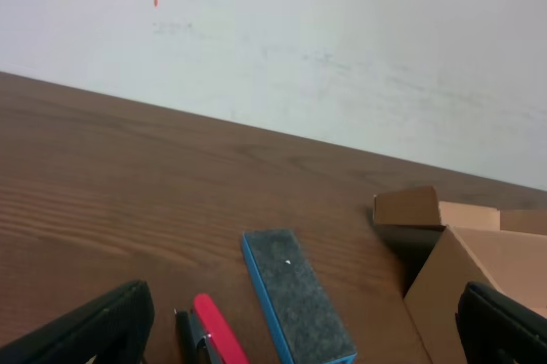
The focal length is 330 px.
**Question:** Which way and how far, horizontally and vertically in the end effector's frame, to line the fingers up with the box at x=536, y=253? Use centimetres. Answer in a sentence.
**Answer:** To center the box at x=536, y=253 on the tool axis, the gripper moves 22.9 cm right and 13.3 cm down.

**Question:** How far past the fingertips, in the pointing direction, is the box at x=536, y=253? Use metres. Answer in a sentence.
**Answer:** The remaining forward travel before the fingers are even with the box at x=536, y=253 is 0.189 m.

